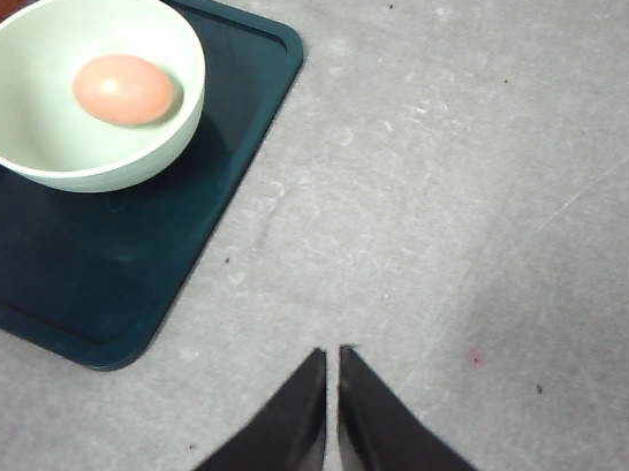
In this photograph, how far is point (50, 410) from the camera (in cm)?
28.7

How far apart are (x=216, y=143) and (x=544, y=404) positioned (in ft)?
0.847

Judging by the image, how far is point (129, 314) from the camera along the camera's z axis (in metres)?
0.305

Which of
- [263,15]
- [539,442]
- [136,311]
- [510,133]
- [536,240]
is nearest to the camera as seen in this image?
[539,442]

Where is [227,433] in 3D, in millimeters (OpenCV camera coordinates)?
(-47, 106, 282)

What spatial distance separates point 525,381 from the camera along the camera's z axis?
29.2cm

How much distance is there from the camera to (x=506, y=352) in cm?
29.9

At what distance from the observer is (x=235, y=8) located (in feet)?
1.301

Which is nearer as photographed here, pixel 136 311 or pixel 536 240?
pixel 136 311

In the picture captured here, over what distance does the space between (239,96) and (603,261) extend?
26.5cm

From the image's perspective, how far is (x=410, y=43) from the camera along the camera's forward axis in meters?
0.394

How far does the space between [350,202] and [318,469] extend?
24.8cm

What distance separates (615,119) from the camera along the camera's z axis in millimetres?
366

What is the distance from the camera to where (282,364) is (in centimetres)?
29.7

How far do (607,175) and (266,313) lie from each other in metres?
0.245

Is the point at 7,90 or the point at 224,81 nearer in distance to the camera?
the point at 7,90

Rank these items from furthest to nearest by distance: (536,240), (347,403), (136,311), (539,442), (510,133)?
(510,133), (536,240), (136,311), (539,442), (347,403)

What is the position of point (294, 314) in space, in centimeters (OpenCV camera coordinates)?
(-1.2, 4.7, 30.8)

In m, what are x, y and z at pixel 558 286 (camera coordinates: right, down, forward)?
(0.149, 0.031, 0.316)

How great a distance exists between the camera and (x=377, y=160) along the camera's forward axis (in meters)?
0.352

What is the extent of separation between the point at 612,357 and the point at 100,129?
346mm

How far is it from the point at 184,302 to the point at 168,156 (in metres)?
0.086

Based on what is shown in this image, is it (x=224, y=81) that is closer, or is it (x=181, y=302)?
(x=181, y=302)
